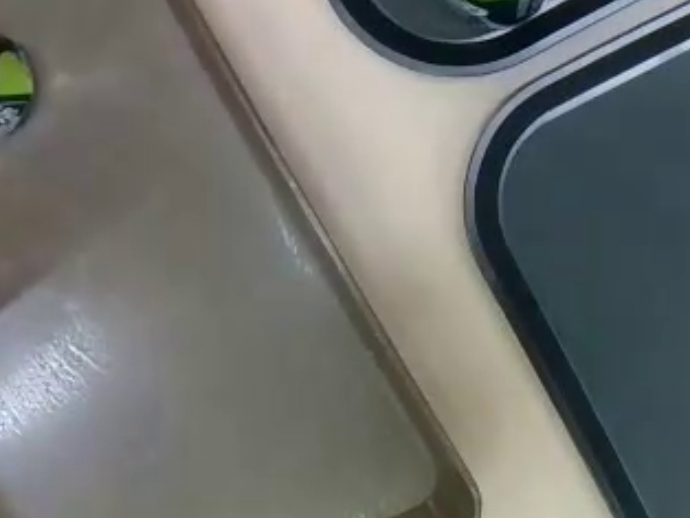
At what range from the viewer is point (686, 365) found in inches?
13.26

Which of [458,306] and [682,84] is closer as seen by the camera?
[682,84]

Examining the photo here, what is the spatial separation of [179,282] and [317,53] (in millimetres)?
123

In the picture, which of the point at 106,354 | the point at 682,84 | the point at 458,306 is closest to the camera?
the point at 682,84

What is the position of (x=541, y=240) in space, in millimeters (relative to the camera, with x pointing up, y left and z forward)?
(9, -85, 338)

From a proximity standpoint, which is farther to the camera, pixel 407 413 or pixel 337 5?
pixel 407 413

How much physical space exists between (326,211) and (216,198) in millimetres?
51

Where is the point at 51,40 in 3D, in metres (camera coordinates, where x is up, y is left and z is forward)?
(0.106, 0.142, 0.358)

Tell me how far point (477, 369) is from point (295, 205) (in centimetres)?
11.1

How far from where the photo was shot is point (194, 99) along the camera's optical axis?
35.1 cm

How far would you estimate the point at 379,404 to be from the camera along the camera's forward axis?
366mm

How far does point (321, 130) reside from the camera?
34.7cm

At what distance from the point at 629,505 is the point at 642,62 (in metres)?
0.207

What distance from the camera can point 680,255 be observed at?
0.328 meters

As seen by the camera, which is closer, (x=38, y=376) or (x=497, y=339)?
(x=497, y=339)

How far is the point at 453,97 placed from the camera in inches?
13.11

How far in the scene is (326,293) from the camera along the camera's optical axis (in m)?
0.359

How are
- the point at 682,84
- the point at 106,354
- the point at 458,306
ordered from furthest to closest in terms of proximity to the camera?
1. the point at 106,354
2. the point at 458,306
3. the point at 682,84

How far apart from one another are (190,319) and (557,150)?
185 mm

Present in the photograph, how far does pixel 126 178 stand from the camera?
14.38 inches

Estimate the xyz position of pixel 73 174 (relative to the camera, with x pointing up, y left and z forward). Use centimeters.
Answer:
(4.2, 13.1, 37.0)

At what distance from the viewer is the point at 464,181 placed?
1.109 ft

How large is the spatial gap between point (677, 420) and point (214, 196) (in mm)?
238
